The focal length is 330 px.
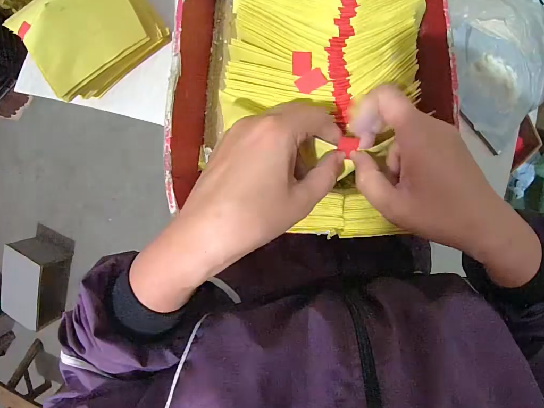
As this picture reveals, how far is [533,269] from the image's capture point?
0.193 m

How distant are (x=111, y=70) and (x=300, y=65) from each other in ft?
0.822

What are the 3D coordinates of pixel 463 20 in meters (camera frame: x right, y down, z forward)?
(0.276, -0.281, 0.368)

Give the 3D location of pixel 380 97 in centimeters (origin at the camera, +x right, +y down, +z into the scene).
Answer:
(7.0, -7.1, 19.8)

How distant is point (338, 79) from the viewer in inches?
10.35

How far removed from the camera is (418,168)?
0.194 metres

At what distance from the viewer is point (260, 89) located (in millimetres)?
265

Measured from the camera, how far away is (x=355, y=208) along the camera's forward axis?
26.4 centimetres

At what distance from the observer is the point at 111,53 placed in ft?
1.058

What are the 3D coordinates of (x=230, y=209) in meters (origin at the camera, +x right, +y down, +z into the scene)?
(-0.024, 0.003, 0.190)

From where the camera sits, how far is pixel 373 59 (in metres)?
0.258

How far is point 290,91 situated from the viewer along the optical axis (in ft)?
0.867

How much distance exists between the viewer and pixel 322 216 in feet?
0.874
